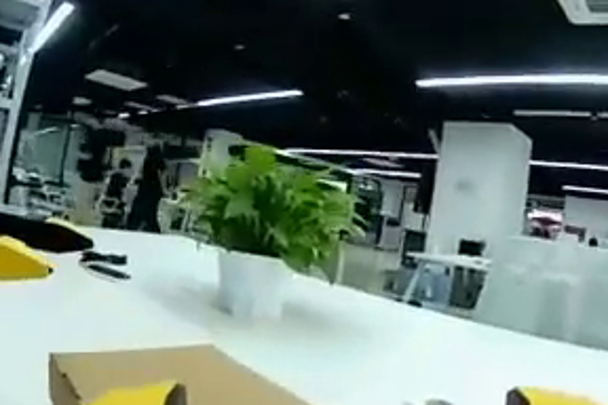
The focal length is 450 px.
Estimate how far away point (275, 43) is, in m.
4.07
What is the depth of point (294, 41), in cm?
396.9
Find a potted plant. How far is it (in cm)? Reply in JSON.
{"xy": [275, 216], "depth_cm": 81.7}
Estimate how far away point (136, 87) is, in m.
5.07
